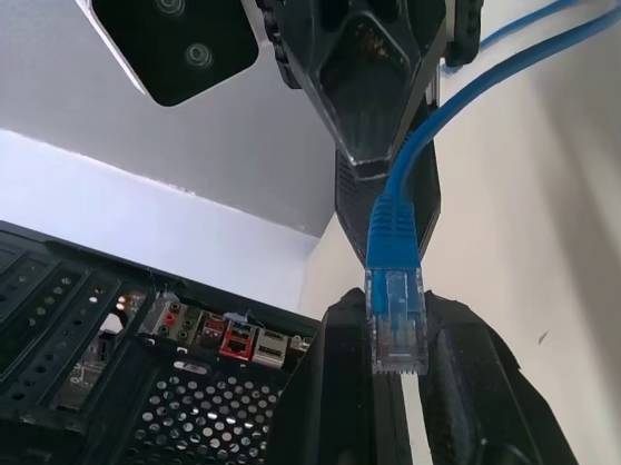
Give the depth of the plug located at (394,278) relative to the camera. 8.8 centimeters
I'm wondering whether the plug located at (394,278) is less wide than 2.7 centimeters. Yes
